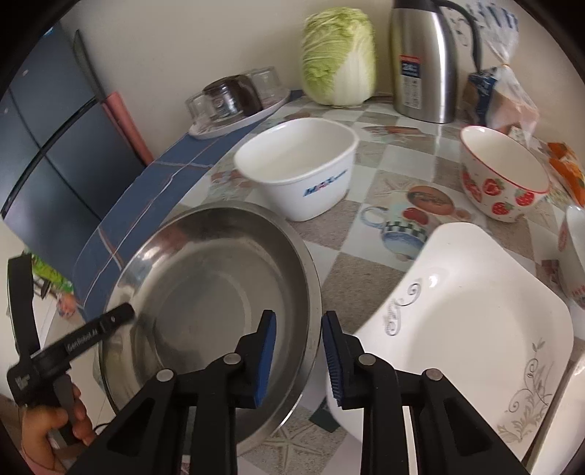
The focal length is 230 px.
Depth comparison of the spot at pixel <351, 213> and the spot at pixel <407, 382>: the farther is the spot at pixel <351, 213>.
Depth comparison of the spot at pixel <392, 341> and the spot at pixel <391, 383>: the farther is the spot at pixel <392, 341>.
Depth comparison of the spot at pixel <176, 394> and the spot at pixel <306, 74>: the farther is the spot at pixel <306, 74>.
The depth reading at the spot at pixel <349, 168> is 186 mm.
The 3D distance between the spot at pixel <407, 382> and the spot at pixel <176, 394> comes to 84 mm.
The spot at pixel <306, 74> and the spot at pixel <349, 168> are 269 mm apart.
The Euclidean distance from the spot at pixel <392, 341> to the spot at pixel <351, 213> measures 128 mm.
